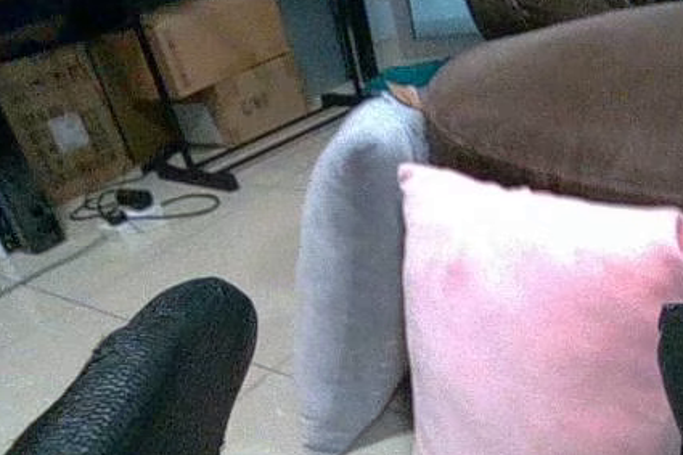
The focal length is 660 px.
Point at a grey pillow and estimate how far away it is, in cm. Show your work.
Pixel: (352, 351)
Edge pixels: (339, 454), (372, 100)
Size in pixels = sqrt((372 - 339)**2 + (454 - 100)**2) = 356 px
Actual size ~ 41.5 cm
Depth = focal length * actual size / size in pixels = 660 * 41.5 / 356 = 76.9 cm
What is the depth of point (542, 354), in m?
0.417
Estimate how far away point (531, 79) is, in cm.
57.2
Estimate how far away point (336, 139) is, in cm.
64.0
